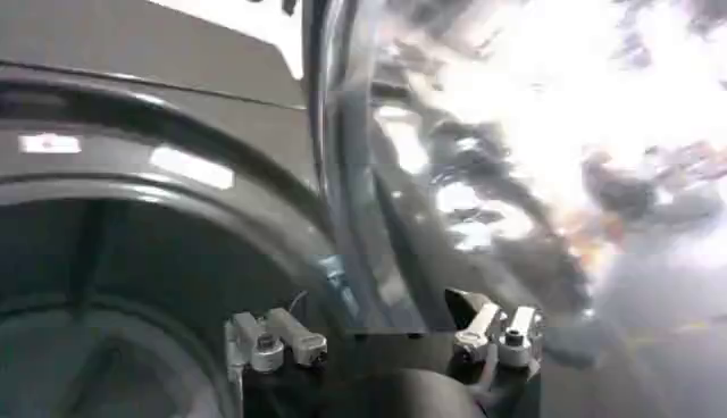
Q1. From where this photo was taken, how far away is the point at (59, 147)? Answer in inches. Digits only.
A1. 12.0

Q2. Is it the point at (153, 40) or the point at (0, 250) that's farther from the camera?
A2. point at (153, 40)

Q3. Camera-to-point at (217, 58) range? Answer in inches. Digits only.
A3. 19.0

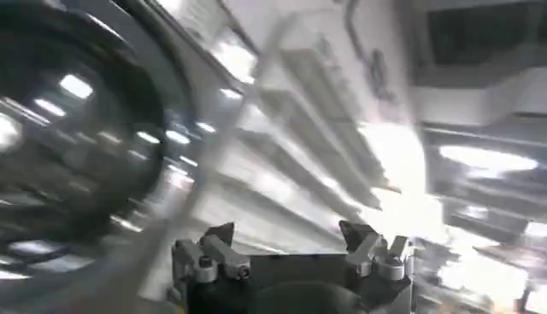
Q4. From where this photo was taken, how far away is the point at (155, 24)? Answer in inches. Digits only.
A4. 22.2

